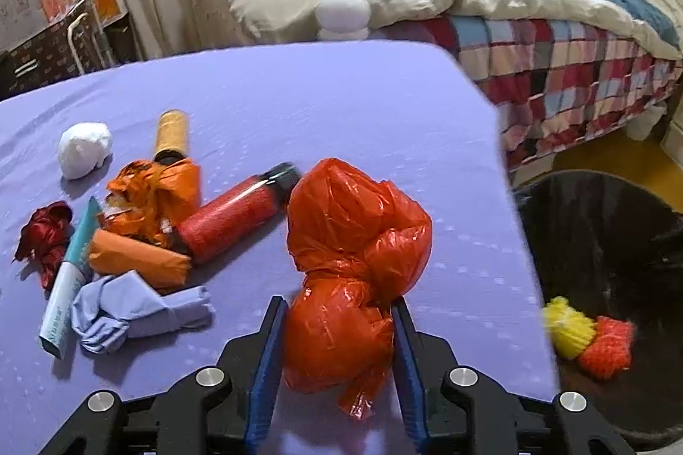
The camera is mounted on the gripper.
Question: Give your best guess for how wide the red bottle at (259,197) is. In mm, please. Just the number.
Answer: 23

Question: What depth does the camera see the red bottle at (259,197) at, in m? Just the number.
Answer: 0.174

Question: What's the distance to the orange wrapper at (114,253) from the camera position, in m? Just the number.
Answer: 0.141

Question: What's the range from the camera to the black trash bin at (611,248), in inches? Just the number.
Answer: 12.7

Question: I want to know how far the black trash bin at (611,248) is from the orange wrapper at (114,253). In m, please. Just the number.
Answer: 0.440

